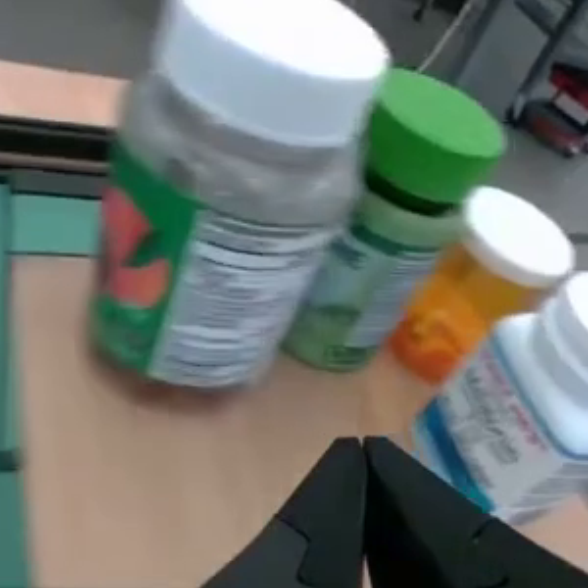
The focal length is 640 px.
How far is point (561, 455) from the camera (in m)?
0.170
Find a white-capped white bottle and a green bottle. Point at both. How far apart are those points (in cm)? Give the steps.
White-capped white bottle: at (532, 420), depth ≈ 17.3 cm
Green bottle: at (436, 136), depth ≈ 17.1 cm
Difference across the image ≈ 8.2 cm
Depth difference = 17.3 − 17.1 = 0.2 cm
Distance = √(difference across the image² + depth difference²) = √(8.2² + 0.2²) = 8.2 cm
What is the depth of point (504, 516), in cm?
19.2
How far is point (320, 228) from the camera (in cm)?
15.4
